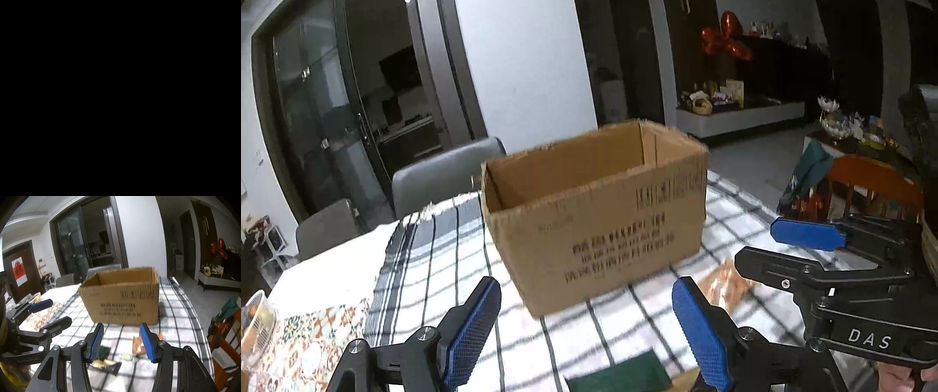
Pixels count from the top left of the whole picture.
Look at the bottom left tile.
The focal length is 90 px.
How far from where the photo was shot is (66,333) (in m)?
0.307

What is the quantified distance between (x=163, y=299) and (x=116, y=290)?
252 millimetres

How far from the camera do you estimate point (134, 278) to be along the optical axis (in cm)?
34.9

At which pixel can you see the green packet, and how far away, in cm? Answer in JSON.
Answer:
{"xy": [104, 351], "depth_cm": 21.8}

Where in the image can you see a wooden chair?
(224, 342)

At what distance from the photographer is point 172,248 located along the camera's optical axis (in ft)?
8.788

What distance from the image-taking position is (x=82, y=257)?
1.551m

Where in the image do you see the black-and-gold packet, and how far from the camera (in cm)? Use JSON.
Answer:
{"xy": [107, 365], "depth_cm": 18.2}

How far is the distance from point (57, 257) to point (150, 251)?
1.913m

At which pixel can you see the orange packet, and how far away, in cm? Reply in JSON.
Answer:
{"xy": [138, 344], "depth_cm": 20.7}

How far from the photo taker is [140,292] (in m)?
0.216

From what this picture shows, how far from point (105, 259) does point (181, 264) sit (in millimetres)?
2846

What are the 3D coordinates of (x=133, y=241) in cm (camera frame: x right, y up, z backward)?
(17.0, 82.6, -113.6)

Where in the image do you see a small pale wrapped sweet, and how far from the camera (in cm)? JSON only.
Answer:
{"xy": [127, 356], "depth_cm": 19.9}

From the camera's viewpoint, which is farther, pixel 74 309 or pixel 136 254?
pixel 136 254

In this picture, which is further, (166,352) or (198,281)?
(198,281)

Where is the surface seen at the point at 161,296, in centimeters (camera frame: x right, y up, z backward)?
(18.4, 1.4, -40.9)

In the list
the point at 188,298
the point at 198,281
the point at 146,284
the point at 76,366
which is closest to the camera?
the point at 76,366

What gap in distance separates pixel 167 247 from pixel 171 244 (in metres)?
0.214

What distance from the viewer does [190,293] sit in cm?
155.2

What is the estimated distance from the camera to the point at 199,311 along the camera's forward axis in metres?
1.118

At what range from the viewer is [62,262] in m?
1.691
